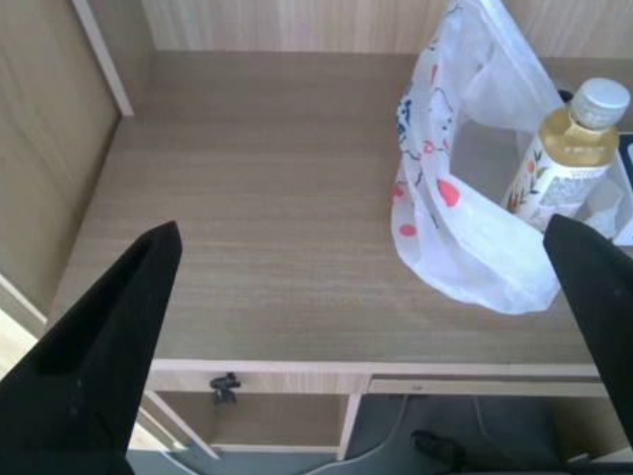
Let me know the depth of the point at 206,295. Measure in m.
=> 0.422 m
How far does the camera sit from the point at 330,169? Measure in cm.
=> 51.9 cm
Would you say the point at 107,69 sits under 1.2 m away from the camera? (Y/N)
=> Y
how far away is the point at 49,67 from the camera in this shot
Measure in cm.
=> 42.4 cm
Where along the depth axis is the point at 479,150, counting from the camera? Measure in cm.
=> 52.8 cm
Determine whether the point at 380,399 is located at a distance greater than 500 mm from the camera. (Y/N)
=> Y
